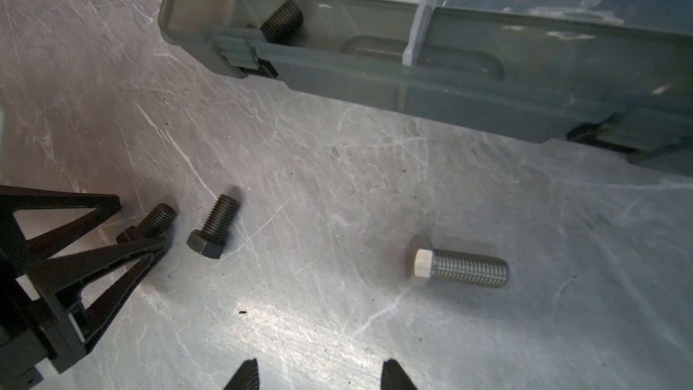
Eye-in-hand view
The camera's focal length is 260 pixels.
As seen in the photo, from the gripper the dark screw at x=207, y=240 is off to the left.
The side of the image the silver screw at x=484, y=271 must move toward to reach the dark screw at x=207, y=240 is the left.
